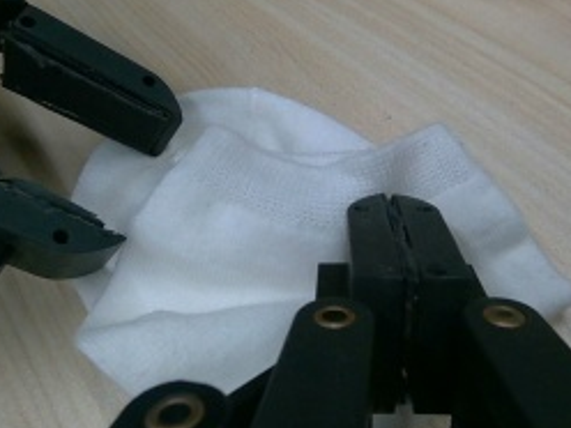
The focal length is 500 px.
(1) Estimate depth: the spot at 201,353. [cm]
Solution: 9.0 cm
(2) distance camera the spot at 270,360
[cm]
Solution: 8.8 cm
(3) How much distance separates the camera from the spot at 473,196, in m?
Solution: 0.093 m
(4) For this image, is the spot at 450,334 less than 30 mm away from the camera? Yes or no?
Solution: no
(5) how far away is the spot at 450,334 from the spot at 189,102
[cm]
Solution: 9.4 cm
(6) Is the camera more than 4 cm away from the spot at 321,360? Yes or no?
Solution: yes
